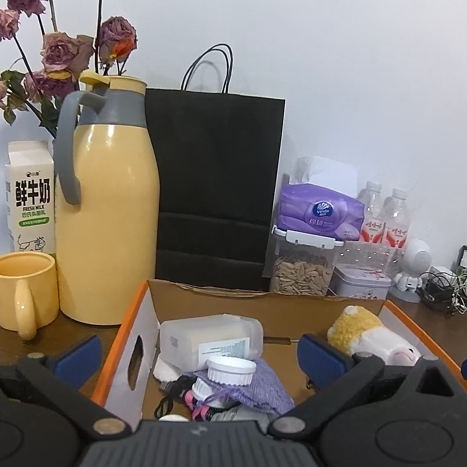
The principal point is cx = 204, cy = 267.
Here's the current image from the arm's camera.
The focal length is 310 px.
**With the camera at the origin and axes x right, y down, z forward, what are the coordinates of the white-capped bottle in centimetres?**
(2.2, 8.6, 23.1)

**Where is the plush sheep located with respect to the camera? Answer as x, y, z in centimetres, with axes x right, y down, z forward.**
(17.3, 7.6, 27.0)

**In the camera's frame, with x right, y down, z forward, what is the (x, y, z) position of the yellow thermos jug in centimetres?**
(-10.6, -5.1, 33.8)

